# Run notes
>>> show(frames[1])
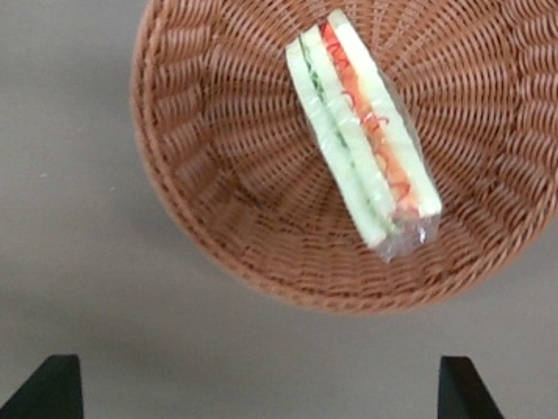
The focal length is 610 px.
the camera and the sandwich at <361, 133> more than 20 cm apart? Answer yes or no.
Yes.
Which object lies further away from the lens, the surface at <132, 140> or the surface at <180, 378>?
The surface at <180, 378>.
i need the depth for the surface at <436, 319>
Approximately 49.0 cm.
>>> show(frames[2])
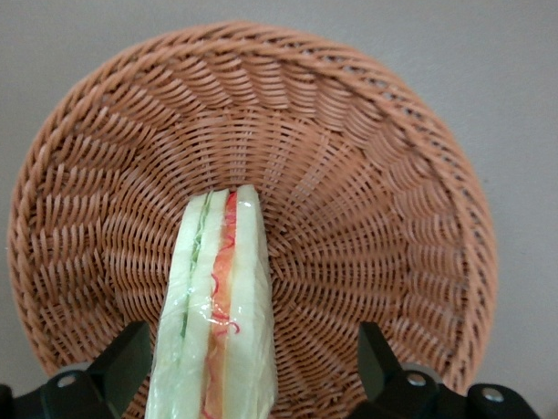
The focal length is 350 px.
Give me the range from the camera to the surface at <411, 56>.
Approximately 22.6 cm.
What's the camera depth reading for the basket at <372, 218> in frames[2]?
Approximately 23.1 cm.
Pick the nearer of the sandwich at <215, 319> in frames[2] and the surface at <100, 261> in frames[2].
The sandwich at <215, 319> in frames[2].
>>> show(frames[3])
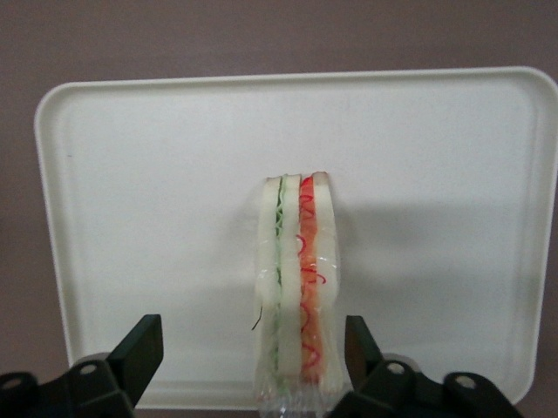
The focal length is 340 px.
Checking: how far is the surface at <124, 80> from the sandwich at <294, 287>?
Approximately 19.8 cm.
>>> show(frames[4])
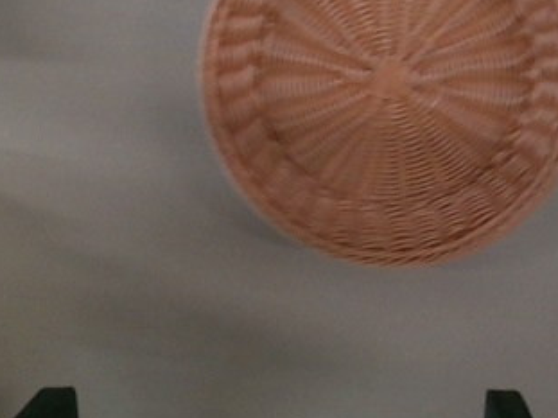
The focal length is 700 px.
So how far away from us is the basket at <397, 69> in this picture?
Approximately 55.0 cm.
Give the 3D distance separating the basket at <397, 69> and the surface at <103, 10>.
Approximately 25.1 cm.
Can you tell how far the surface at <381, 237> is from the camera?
Approximately 56.7 cm.
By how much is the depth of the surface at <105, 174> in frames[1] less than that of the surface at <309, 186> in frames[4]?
11.9 cm.
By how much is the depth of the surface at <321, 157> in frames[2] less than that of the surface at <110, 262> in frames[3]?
4.6 cm.
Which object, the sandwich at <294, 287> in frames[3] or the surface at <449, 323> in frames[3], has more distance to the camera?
The surface at <449, 323> in frames[3].
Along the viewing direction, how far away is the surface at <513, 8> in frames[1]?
Approximately 38.0 cm.
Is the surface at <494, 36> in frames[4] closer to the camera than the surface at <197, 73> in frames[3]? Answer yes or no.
No.
